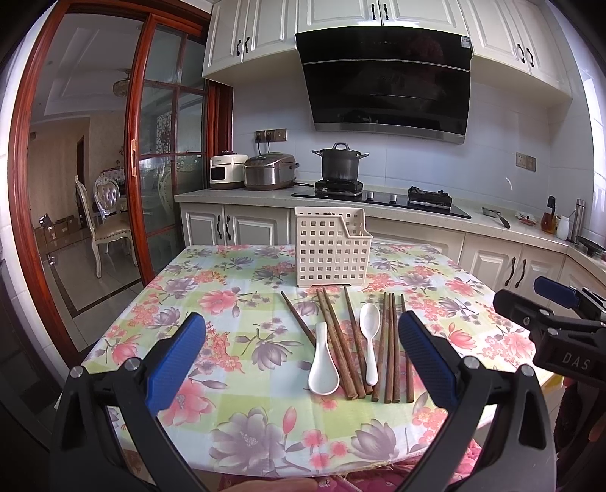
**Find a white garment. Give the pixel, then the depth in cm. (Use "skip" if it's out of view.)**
skip

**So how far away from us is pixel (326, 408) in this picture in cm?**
Pixel (326, 408) sits about 21.1 centimetres away.

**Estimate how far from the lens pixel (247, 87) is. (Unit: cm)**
145.3 centimetres or so.

